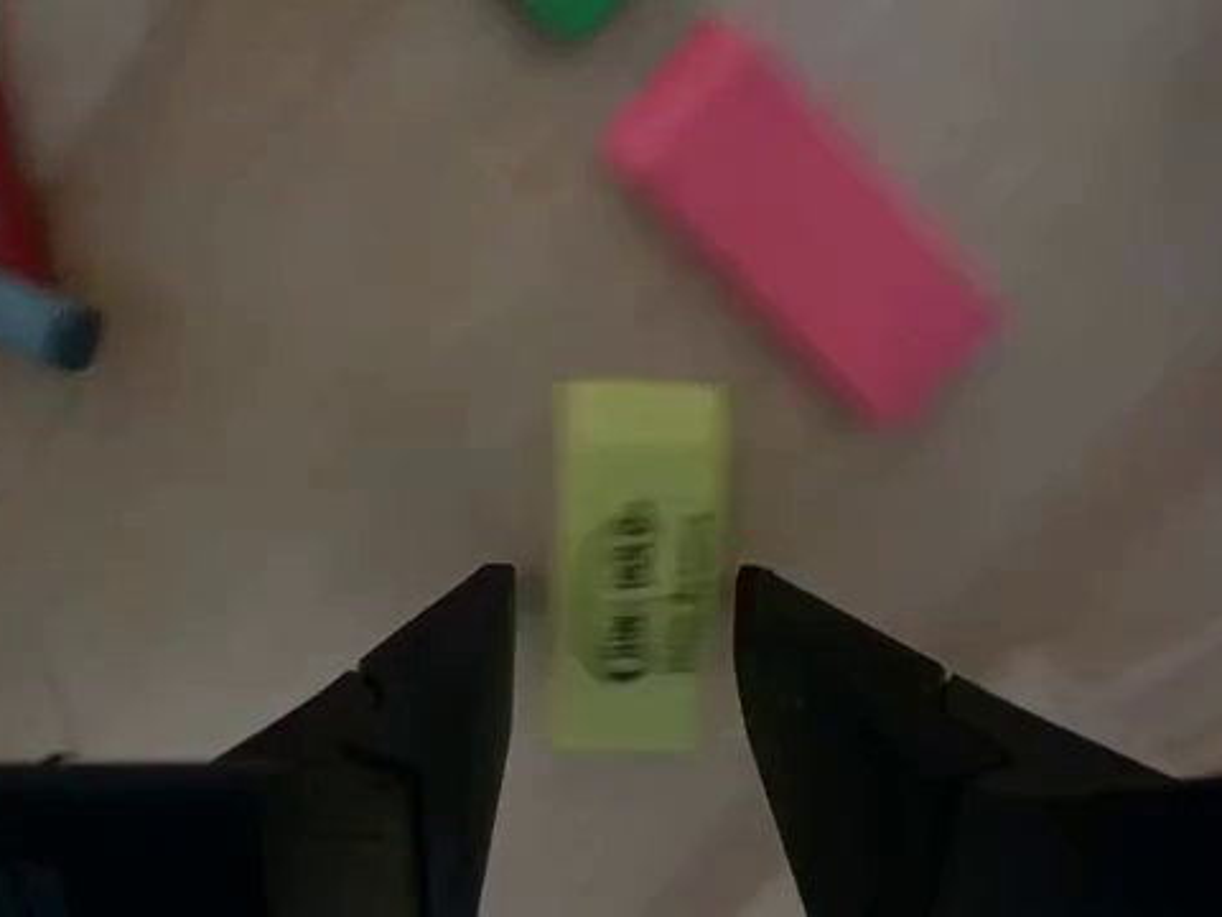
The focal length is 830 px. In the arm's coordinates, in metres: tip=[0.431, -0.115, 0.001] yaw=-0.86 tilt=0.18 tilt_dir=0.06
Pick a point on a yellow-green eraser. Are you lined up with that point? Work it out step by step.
Yellow-green eraser: pixel (635, 561)
Where the gripper would land: (629, 602)
Gap right in the picture: about 0.001 m
Gap up in the picture: about 0.006 m
Picture right, in the arm's axes = (cos(yaw), sin(yaw)) = (cos(-0.86), sin(-0.86)) = (0.652, -0.758)
Picture up, in the arm's axes = (-sin(yaw), cos(yaw)) = (0.758, 0.652)
Move = gap right * picture right + gap up * picture up = 0.001 * (0.652, -0.758) + 0.006 * (0.758, 0.652) = (0.005, 0.003) m
New position = tip + move = (0.431, -0.115) + (0.005, 0.003) = (0.436, -0.112) m
Distance to move = sqrt(0.005^2 + 0.003^2) = 0.006 m
Lined up (within 0.02 m)? 0.006 < 0.02, so yes
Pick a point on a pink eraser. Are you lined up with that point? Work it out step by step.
Pink eraser: pixel (803, 222)
Where the gripper would land: (629, 602)
Gap right in the picture: about 0.020 m
Gap up in the picture: about 0.049 m
Picture right, in the arm's axes = (cos(yaw), sin(yaw)) = (cos(-0.86), sin(-0.86)) = (0.652, -0.758)
Picture up, in the arm's axes = (-sin(yaw), cos(yaw)) = (0.758, 0.652)
Move = gap right * picture right + gap up * picture up = 0.020 * (0.652, -0.758) + 0.049 * (0.758, 0.652) = (0.050, 0.017) m
New position = tip + move = (0.431, -0.115) + (0.050, 0.017) = (0.481, -0.098) m
Distance to move = sqrt(0.050^2 + 0.017^2) = 0.053 m
Lined up (within 0.02 m)? 0.053 >= 0.02, so no
